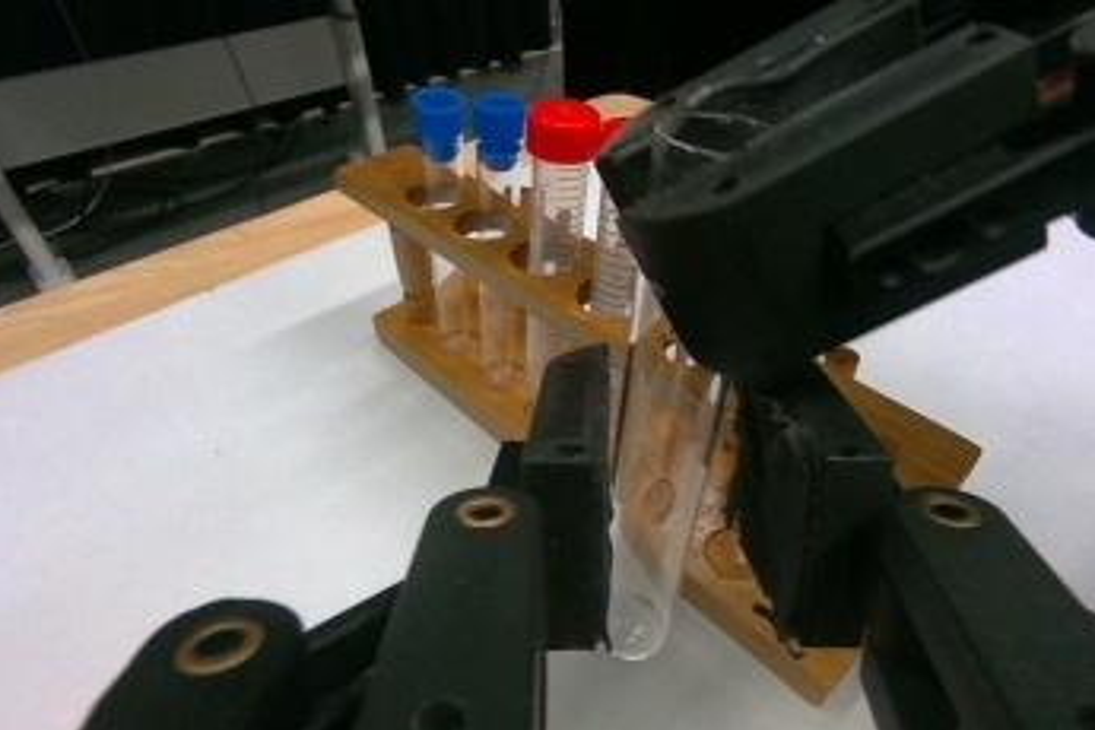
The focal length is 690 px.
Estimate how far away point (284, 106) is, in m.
2.002
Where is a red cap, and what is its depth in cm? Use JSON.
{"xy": [563, 138], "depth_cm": 18.5}
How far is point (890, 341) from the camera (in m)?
0.325
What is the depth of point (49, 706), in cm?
19.7
